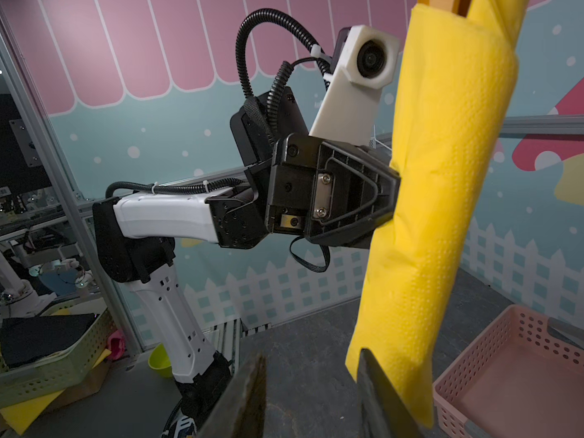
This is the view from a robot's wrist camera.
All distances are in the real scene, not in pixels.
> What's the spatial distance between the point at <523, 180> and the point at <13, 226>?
50.6 in
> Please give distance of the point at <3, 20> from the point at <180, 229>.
25.4 in
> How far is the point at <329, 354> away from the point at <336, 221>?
23.3 in
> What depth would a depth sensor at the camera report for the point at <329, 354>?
26.5 in
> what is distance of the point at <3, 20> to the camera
23.7 in
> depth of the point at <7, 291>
43.1 in
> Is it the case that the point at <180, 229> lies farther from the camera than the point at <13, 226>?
no
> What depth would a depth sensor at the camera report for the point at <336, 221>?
6.7 in
